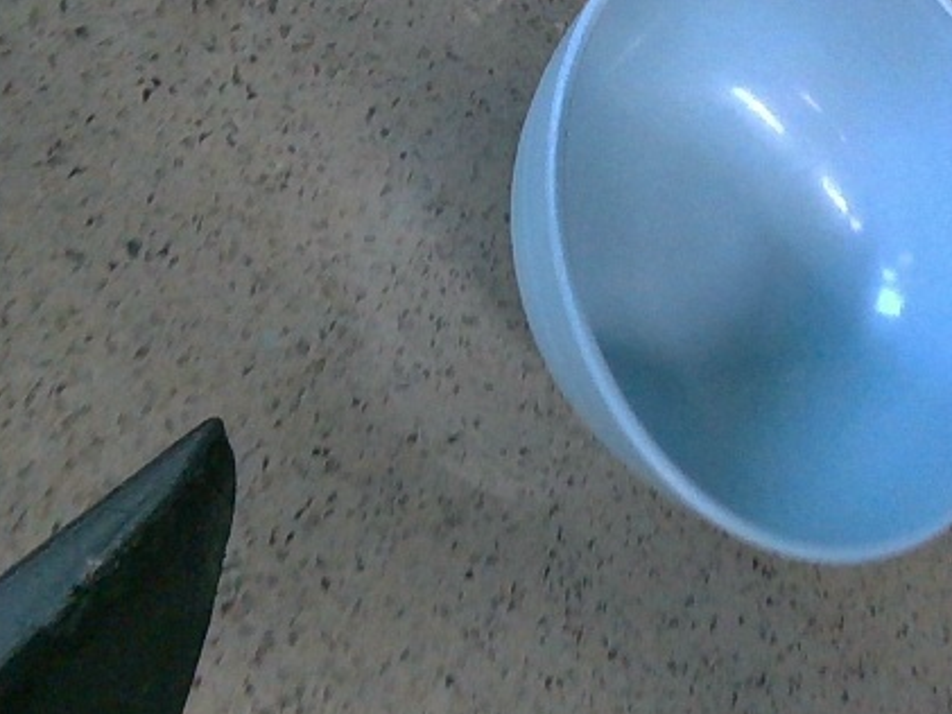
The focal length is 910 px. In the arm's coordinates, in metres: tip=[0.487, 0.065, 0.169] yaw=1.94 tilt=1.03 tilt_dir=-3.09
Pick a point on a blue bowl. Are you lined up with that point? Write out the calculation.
Blue bowl: pixel (790, 229)
Where the gripper would land, going straight down: (317, 548)
Offset right in the image ~ 0.102 m
Offset up in the image ~ 0.082 m
Image right, in the arm's axes = (cos(yaw), sin(yaw)) = (cos(1.94), sin(1.94)) = (-0.361, 0.933)
Image up, in the arm's axes = (-sin(yaw), cos(yaw)) = (-0.933, -0.361)
Move = offset right * image right + offset up * image up = 0.102 * (-0.361, 0.933) + 0.082 * (-0.933, -0.361) = (-0.113, 0.066) m
Goal = tip + move = (0.487, 0.065) + (-0.113, 0.066) = (0.374, 0.131) m
Distance to move = sqrt((-0.113)**2 + 0.066**2) = 0.131 m
Lined up (within 0.02 m)? 0.131 >= 0.02, so no
